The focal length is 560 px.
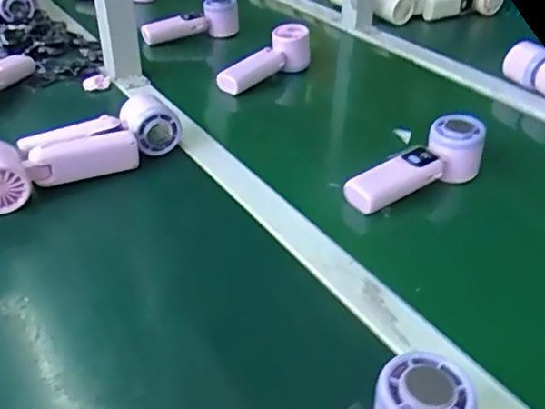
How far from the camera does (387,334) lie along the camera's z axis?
43.7 centimetres

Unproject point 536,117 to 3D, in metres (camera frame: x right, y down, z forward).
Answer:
(0.360, -0.118, 0.765)

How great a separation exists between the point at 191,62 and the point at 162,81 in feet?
0.232

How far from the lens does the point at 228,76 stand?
79.0 cm

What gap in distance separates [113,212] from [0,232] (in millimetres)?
111

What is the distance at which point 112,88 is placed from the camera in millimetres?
793

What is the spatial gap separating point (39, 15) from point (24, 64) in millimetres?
202

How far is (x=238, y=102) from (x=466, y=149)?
343 mm

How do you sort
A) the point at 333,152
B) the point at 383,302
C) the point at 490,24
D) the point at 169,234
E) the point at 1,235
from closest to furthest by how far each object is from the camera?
the point at 383,302, the point at 1,235, the point at 169,234, the point at 490,24, the point at 333,152

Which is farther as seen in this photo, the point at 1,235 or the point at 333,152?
the point at 333,152

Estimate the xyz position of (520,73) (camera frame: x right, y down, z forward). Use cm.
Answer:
(35.0, -18.6, 79.5)

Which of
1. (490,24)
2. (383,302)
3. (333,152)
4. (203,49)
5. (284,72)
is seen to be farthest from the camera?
(333,152)

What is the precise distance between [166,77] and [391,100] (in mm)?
444

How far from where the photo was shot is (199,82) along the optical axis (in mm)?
1087

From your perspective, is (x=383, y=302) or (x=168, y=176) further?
(x=168, y=176)

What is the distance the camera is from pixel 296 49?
827 millimetres

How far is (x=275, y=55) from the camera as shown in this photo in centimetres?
82.2

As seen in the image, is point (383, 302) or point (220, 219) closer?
point (383, 302)

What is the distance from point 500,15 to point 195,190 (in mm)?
789

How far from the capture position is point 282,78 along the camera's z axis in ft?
2.821

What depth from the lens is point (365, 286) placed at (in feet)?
1.562

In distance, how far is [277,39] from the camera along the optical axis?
2.734ft

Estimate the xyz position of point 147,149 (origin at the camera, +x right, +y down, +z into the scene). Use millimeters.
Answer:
(-139, -61, 623)
